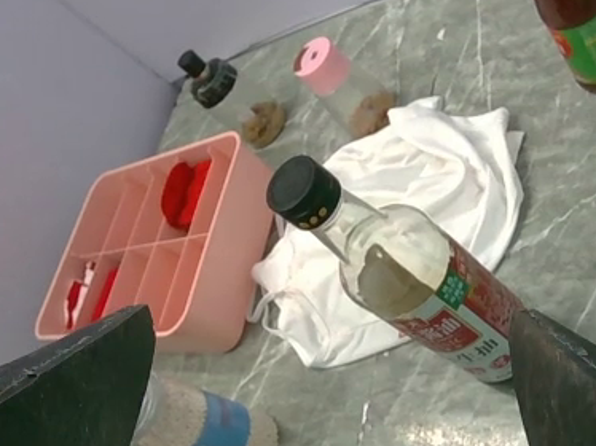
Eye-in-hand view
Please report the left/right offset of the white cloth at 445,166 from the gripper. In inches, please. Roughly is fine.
3 in right
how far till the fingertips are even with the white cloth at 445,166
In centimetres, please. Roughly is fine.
roughly 33 cm
